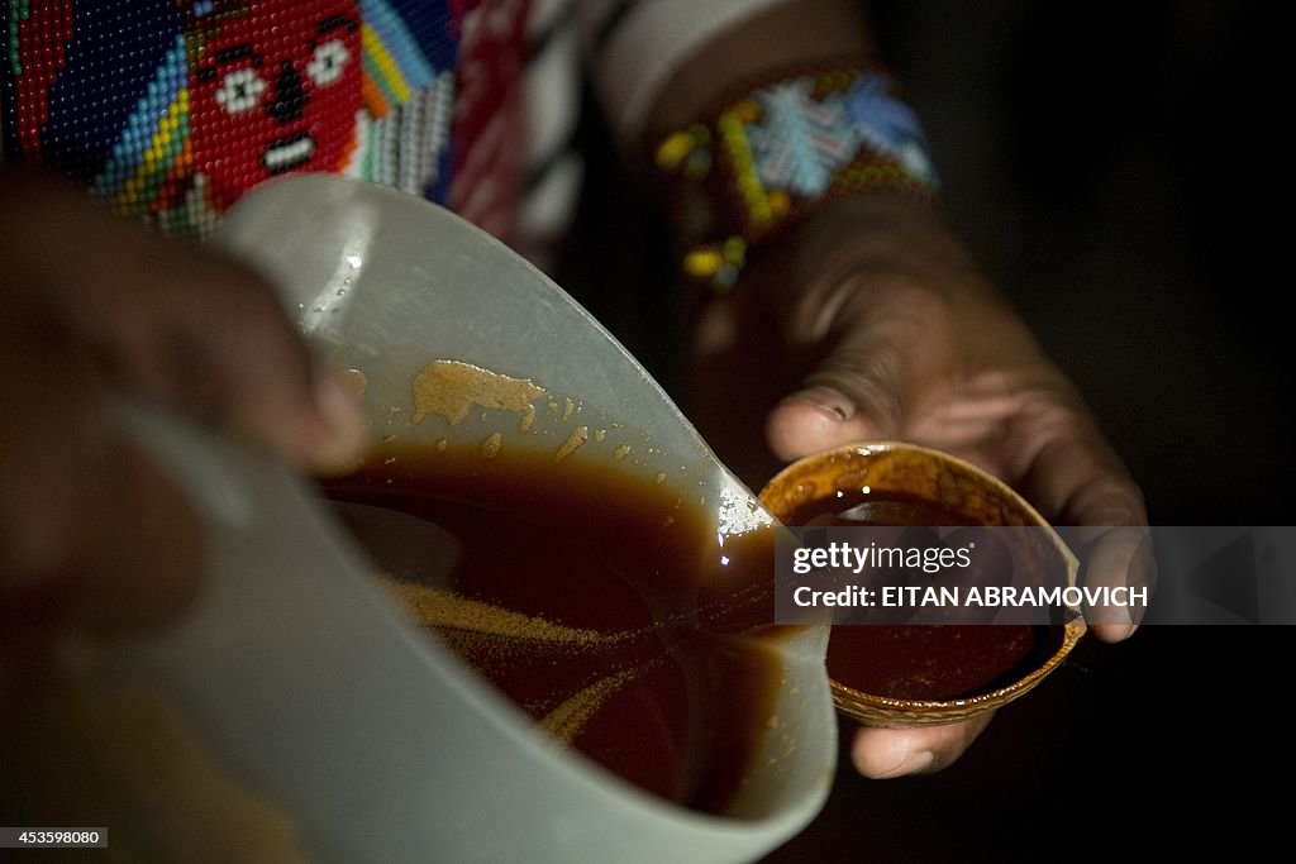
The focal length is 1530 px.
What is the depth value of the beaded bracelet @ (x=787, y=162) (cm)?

41.5

